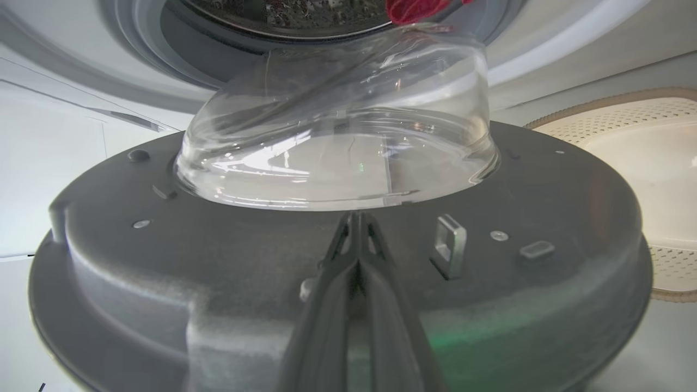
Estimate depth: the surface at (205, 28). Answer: about 22.2 centimeters
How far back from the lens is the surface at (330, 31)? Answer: about 30.5 centimeters
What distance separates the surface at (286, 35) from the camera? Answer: about 28.7 centimeters
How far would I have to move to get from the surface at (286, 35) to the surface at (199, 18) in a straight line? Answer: about 9.9 centimeters
